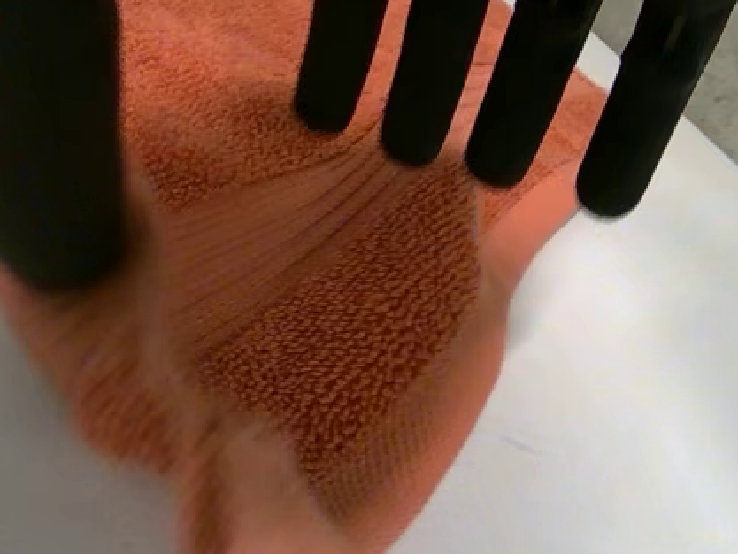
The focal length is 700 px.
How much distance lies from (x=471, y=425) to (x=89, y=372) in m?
0.080

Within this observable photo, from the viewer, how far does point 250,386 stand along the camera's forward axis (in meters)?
0.124

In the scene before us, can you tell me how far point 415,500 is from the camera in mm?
128

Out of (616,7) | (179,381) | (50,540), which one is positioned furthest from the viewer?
(616,7)

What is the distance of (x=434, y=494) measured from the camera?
132 millimetres

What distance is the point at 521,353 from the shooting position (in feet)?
0.588

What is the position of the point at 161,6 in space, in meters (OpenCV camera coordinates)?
(-0.054, -0.071, 0.181)

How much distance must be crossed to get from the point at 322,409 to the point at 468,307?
1.95 inches

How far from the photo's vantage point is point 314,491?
118mm

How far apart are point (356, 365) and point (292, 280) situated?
0.072 feet

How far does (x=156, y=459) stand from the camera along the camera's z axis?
0.344ft

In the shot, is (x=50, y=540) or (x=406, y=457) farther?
(x=406, y=457)

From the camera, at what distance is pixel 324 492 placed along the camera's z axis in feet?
0.388

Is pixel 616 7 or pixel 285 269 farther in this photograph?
pixel 616 7

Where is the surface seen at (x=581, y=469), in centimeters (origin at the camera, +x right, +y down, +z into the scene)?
(4.9, 4.5, 16.3)

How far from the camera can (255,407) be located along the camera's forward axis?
12.1cm

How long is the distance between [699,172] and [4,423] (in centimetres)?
43.2

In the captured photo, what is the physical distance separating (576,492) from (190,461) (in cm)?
9.1

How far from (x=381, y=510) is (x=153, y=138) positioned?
0.090 m

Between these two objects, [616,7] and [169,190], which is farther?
[616,7]

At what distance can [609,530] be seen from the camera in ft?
0.506

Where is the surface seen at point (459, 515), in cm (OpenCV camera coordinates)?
(1.7, 4.5, 13.3)

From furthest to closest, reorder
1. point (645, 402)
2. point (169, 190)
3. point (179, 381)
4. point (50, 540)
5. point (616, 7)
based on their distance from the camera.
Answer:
point (616, 7), point (645, 402), point (169, 190), point (179, 381), point (50, 540)
